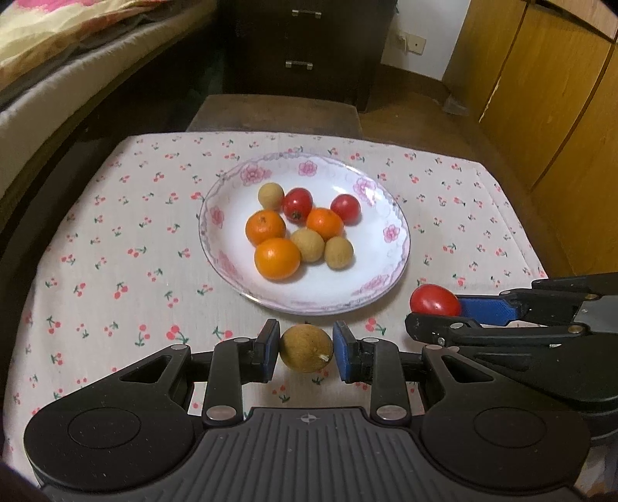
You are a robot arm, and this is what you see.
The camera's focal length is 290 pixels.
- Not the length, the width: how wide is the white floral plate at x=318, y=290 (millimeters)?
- approx. 182 millimeters
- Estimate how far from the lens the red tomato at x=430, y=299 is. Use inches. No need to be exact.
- approx. 7 inches
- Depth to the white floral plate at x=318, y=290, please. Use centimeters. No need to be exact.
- approx. 24 centimeters
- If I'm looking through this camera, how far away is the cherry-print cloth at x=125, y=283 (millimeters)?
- approx. 217 millimeters
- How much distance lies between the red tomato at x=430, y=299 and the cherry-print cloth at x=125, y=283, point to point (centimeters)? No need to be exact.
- approx. 24 centimeters
